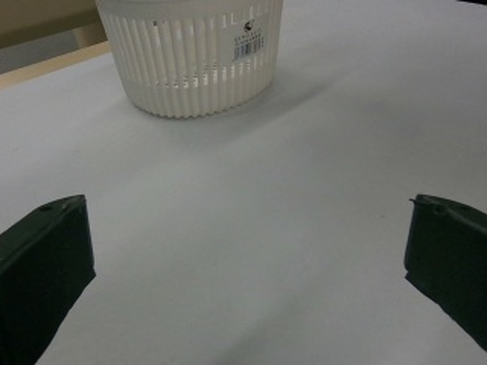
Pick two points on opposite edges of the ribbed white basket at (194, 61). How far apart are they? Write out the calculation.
Physical size ≈ 13.7 cm
Edges: (114, 59), (276, 59)
Apparent size = 276 - 114 = 162 px
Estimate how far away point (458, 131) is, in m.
0.265
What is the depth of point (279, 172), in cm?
23.5
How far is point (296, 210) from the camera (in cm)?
21.0
